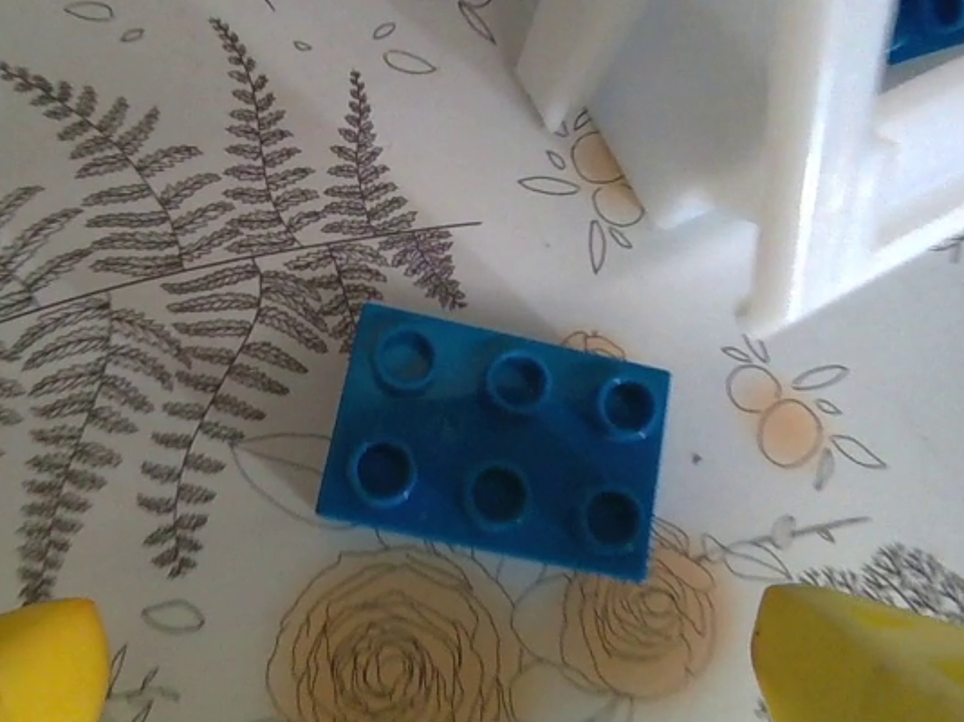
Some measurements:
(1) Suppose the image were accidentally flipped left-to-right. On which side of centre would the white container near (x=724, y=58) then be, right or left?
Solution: left
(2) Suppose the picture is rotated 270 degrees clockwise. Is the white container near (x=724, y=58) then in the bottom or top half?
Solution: top
